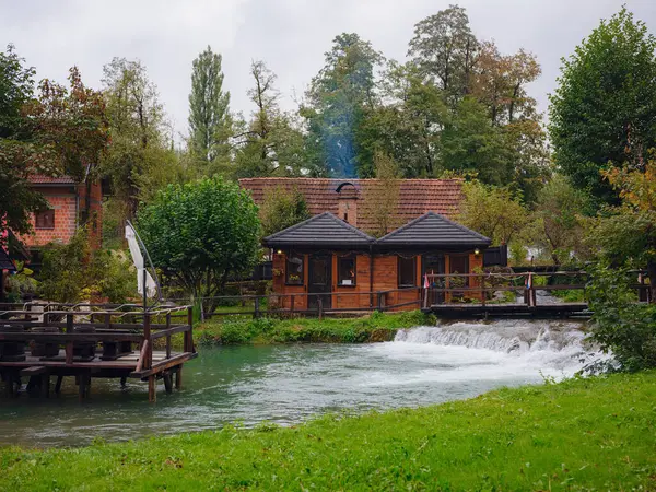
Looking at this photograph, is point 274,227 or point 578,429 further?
point 274,227

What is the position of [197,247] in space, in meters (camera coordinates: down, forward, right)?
(0.06, 28.06, -4.76)

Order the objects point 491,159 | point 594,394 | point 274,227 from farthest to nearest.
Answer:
point 491,159, point 274,227, point 594,394

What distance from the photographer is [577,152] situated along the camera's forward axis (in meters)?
31.6

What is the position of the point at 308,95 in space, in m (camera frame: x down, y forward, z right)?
(-10.43, 53.50, -1.33)

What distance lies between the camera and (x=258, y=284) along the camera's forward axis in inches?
1337

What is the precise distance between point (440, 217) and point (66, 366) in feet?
62.8

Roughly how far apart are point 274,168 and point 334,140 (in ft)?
14.1

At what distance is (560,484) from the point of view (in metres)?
6.81

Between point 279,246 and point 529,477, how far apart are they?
23969 mm

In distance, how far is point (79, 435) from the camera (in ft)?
40.3

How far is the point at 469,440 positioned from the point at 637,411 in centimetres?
222

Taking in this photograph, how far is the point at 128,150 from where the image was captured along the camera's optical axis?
44.4 meters

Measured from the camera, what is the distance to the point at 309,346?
2528 centimetres

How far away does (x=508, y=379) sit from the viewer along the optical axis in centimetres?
1747

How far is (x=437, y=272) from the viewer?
102 feet

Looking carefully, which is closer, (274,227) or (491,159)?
(274,227)

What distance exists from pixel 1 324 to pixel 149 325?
11.8 feet

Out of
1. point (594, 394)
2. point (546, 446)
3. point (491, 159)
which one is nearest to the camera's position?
point (546, 446)

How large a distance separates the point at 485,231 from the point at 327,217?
779 cm

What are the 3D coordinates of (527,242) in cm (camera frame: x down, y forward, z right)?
(-20, 3966, 1026)

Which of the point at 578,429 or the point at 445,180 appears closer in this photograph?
the point at 578,429

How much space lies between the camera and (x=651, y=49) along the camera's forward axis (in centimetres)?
3064
